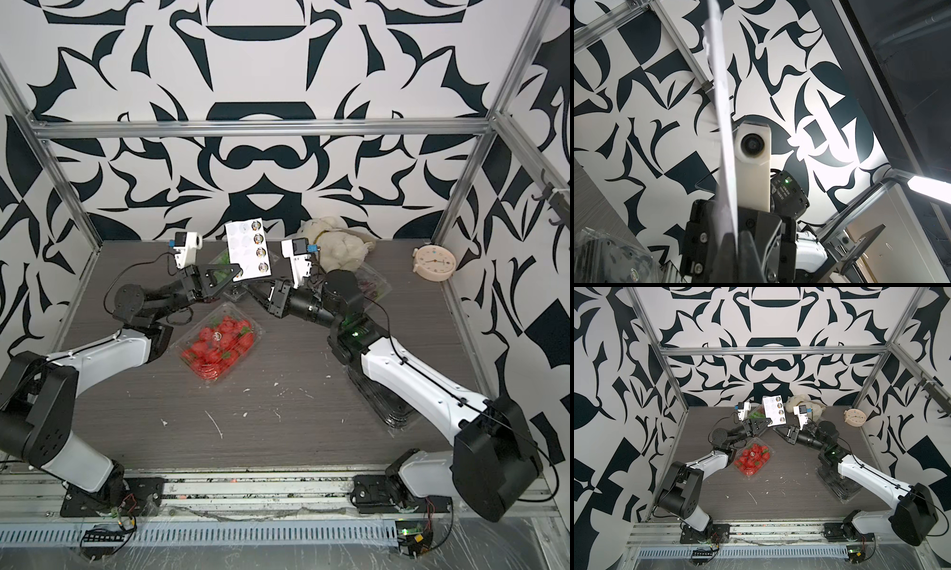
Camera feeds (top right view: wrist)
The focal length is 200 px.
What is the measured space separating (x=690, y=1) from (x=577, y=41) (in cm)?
38.2

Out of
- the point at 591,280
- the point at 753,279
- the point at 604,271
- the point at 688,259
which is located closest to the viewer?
the point at 753,279

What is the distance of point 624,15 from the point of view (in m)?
0.581

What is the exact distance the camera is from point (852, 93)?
85.6 cm

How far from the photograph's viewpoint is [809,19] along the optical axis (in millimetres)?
774

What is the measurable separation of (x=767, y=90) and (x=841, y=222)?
562mm

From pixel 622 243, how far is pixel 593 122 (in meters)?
0.407

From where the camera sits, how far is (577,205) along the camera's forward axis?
0.457m

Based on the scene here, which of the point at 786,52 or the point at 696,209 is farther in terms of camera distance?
the point at 786,52

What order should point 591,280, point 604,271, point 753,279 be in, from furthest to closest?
point 604,271 > point 591,280 > point 753,279

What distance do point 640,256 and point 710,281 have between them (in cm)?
51.2

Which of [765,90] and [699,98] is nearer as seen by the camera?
[699,98]

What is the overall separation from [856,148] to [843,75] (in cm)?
27.4

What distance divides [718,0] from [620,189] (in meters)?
0.706

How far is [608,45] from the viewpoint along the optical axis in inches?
23.22

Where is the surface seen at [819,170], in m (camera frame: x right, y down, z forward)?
(0.217, 0.106, 0.849)

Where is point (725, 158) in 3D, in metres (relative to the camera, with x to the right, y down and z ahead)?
(-0.017, 0.007, 0.093)

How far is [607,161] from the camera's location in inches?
24.47

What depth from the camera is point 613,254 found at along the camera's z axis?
0.378 meters

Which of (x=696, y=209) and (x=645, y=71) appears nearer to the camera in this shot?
(x=696, y=209)

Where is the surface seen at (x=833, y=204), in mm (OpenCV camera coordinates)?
(277, 236, 883)

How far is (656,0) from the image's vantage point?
0.597 metres

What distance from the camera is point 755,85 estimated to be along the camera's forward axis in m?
0.744
